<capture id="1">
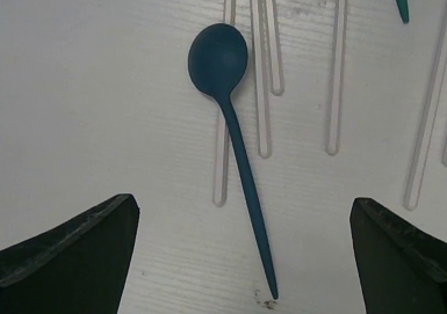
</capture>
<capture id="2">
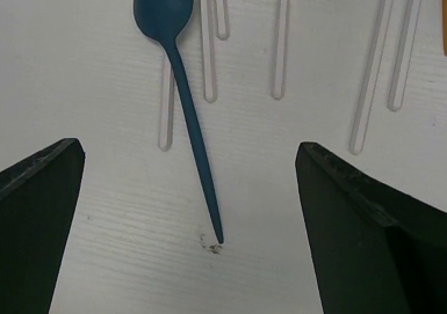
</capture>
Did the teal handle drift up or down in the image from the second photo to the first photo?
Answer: Down
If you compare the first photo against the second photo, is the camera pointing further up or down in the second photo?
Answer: Down
